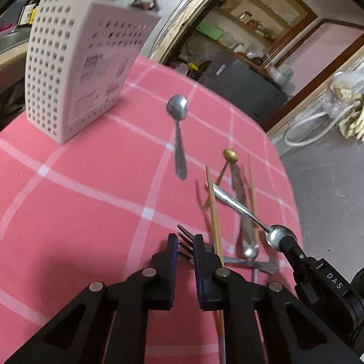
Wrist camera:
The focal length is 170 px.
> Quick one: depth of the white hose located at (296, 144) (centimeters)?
72.8
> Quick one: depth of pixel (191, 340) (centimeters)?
9.3
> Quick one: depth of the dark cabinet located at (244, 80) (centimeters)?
93.2
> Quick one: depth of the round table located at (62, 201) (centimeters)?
11.0
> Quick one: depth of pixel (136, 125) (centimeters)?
21.0
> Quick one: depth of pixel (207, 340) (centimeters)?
9.7
